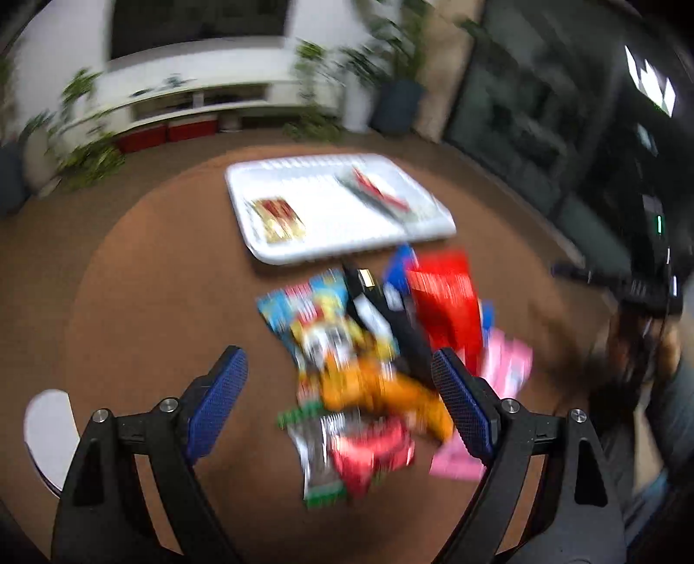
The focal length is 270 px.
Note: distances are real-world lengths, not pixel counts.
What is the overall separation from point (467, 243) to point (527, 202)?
2724 millimetres

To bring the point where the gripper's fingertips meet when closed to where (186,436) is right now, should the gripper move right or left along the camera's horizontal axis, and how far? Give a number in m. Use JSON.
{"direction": "left", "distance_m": 0.045}

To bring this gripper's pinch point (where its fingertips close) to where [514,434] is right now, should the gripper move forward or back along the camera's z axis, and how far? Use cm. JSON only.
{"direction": "back", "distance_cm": 7.4}

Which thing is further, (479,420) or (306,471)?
(306,471)

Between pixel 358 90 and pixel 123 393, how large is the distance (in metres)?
2.580

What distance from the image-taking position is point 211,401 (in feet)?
0.250

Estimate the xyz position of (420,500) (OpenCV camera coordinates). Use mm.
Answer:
(74, 204, 182)

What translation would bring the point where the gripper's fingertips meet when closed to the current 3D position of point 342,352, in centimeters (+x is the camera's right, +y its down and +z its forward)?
(0.1, 2.8, 10.7)

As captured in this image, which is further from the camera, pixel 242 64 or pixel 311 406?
pixel 242 64

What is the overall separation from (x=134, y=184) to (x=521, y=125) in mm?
3538

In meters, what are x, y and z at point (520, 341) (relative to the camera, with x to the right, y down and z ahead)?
(0.264, 0.087, 0.326)

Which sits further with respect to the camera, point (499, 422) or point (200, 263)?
point (200, 263)

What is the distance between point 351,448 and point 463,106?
11.300 feet

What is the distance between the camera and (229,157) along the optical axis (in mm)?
528

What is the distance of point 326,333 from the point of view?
9.81 inches

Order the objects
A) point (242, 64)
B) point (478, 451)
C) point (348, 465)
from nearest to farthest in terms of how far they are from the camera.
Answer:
point (478, 451), point (348, 465), point (242, 64)

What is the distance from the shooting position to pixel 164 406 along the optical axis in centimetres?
6.7

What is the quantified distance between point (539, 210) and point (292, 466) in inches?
124.12

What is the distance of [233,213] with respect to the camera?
398mm

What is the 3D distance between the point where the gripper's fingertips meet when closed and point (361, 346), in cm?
11.6

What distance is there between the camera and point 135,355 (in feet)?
0.722

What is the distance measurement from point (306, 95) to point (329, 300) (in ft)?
7.586

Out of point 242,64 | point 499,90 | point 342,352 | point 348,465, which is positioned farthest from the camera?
point 499,90

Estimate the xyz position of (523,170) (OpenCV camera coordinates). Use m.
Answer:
(2.003, -1.230, 2.260)

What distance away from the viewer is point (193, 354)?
24.1cm

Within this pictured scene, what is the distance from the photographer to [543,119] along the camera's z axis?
1.834 m

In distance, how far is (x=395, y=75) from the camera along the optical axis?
6.453 feet
